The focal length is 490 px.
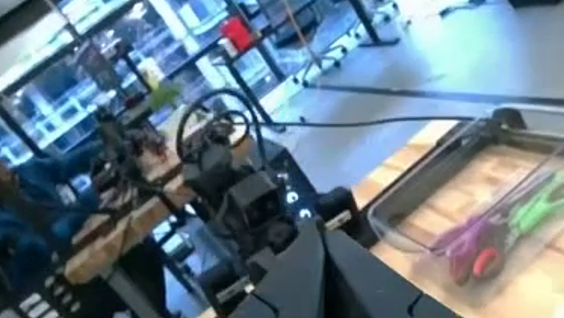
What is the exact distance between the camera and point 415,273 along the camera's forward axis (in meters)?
0.634

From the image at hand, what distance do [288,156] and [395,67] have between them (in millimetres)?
2007

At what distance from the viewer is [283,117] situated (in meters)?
4.740

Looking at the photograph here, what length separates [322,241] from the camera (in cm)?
9.8

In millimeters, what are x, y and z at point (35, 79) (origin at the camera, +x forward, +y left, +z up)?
(4407, 2200, 708)

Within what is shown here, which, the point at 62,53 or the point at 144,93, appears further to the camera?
the point at 62,53

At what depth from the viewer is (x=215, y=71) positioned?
4752 millimetres

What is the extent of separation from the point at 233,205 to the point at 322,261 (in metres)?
0.431

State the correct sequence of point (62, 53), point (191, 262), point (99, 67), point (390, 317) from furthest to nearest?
point (62, 53), point (99, 67), point (191, 262), point (390, 317)

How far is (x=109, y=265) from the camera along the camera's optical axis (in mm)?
1645

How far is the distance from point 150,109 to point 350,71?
8.390 feet

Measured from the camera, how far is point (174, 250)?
2964mm

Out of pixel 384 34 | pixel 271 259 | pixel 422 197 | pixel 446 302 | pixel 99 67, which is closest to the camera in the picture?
pixel 271 259

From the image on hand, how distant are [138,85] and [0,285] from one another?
5.938 ft

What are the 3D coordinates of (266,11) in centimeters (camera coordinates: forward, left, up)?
(483.5, 14.6, 143.1)

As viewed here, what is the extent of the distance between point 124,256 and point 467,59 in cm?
269.3

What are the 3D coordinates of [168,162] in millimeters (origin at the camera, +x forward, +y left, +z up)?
(1859, 426, -15)

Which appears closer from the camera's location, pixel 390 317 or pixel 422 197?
pixel 390 317

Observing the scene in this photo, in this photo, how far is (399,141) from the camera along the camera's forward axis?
3011 mm

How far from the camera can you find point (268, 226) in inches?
20.43

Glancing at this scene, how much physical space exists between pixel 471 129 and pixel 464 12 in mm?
3892

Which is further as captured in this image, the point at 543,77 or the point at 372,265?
the point at 543,77

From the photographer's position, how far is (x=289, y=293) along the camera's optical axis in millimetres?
75
